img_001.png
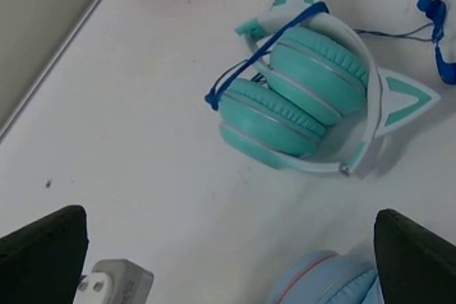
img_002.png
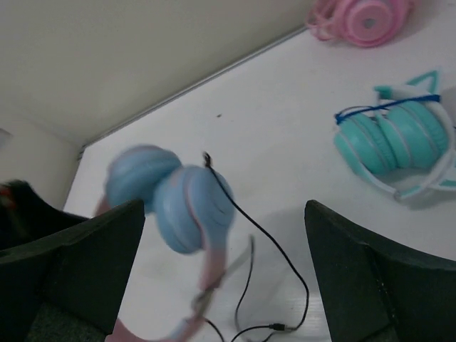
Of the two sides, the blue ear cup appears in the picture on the left.
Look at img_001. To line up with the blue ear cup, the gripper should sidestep right.
